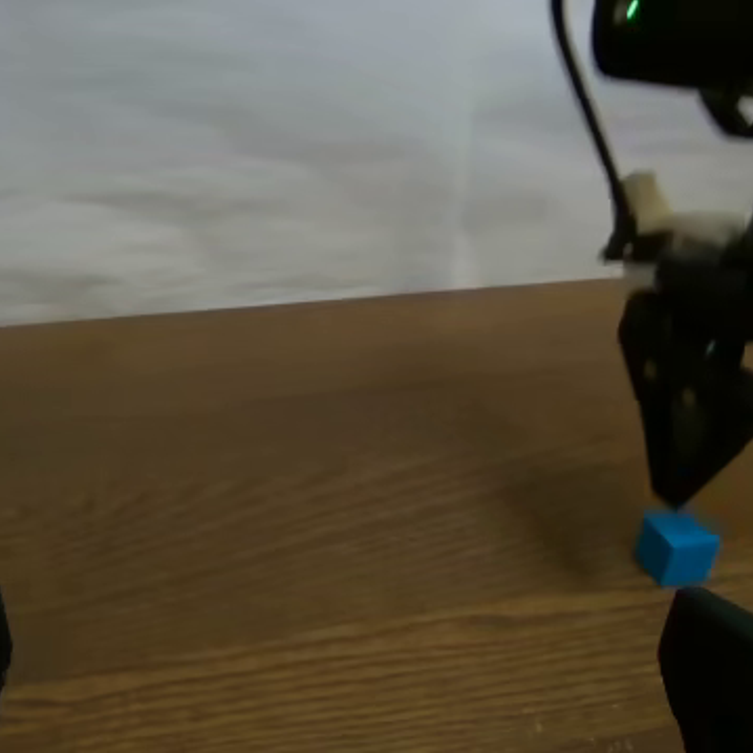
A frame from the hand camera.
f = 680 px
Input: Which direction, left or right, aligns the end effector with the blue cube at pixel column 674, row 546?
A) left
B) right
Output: B
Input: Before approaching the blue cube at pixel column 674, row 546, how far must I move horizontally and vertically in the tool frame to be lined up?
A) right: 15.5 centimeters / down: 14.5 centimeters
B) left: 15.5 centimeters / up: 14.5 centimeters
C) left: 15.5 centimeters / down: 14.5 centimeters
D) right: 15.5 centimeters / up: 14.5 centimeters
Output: A
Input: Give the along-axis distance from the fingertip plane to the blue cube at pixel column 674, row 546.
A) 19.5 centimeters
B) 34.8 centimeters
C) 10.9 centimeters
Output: A
